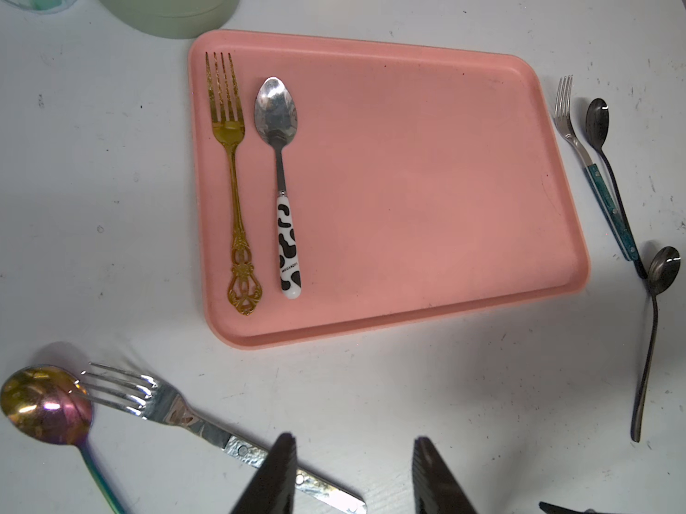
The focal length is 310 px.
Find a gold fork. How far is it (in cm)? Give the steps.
Location: (228, 126)
Edge pixels: (221, 53), (246, 315)
Size in the image = √((246 - 221)² + (315 - 53)²) = 263 px
Physical size ≈ 22.6 cm
Distance from the camera = focal length × physical size / size in the image = 310 × 22.6 / 263 = 26.6 cm
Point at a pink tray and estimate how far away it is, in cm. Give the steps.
Location: (435, 211)
Edge pixels: (378, 43), (399, 322)
Size in the image = √((399 - 378)² + (322 - 43)²) = 280 px
Physical size ≈ 27.3 cm
Distance from the camera = focal length × physical size / size in the image = 310 × 27.3 / 280 = 30.2 cm
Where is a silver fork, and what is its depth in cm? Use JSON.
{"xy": [151, 398], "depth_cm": 22.2}
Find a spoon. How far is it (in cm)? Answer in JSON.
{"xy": [40, 402], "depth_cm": 19.0}
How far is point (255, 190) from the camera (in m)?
0.270
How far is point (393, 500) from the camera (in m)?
0.250
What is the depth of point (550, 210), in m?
0.350
